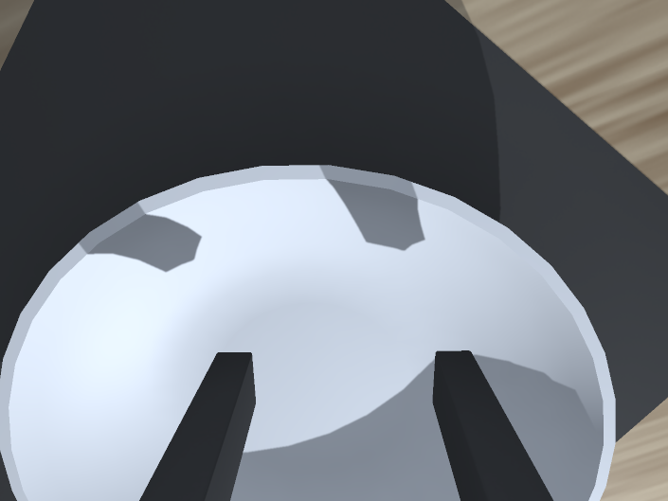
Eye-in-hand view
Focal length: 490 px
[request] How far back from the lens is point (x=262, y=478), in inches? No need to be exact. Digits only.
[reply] 7
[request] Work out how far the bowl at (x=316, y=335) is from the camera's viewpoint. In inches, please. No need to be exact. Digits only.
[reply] 6
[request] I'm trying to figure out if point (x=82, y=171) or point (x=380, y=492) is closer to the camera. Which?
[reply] point (x=82, y=171)
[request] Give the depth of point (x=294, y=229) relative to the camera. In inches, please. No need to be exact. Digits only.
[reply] 5
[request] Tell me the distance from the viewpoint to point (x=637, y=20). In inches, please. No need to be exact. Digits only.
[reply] 5
